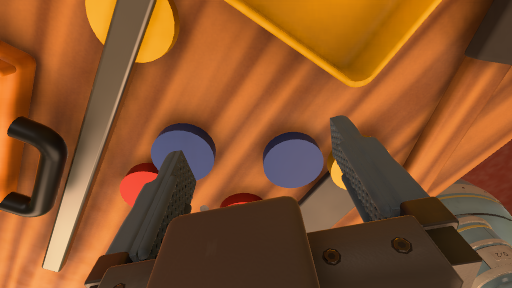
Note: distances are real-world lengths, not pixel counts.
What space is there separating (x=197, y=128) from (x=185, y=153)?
2.3 centimetres

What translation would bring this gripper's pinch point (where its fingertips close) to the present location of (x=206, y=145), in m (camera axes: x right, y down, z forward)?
(-0.042, -0.004, 0.037)

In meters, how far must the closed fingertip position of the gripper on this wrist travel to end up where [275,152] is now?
0.04

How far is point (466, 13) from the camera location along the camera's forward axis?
0.16m

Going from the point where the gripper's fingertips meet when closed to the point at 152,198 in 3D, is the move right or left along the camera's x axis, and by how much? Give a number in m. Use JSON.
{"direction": "left", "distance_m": 0.052}

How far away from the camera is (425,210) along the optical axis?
0.08 m

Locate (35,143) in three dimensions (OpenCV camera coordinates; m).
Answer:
(-0.149, 0.000, 0.162)

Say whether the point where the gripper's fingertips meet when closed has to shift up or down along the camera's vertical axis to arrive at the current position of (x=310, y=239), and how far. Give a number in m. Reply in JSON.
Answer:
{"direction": "down", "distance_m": 0.022}

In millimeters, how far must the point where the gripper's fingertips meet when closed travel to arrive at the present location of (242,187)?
88

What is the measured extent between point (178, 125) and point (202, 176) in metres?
0.05

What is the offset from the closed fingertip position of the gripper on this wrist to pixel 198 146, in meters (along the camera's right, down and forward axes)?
(-0.048, -0.003, 0.037)

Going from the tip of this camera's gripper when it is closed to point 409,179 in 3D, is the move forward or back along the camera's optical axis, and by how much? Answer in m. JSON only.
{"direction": "back", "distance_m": 0.067}

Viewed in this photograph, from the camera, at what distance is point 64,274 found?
0.30 metres

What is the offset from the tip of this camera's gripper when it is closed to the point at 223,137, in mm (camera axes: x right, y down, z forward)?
(-29, -11, 49)

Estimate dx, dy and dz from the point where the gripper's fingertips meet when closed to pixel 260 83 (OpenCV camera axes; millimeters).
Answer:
(2, -51, 25)

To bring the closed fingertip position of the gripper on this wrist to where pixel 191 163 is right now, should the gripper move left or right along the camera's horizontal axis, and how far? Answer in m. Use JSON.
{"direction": "left", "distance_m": 0.056}

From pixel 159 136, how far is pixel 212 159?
46mm

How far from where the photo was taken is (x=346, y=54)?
0.17 meters

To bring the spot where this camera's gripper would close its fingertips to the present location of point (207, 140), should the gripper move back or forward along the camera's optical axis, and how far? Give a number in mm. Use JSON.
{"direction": "forward", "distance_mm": 39}

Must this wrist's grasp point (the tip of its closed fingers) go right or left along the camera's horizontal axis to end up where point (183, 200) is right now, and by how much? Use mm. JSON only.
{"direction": "left", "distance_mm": 44}
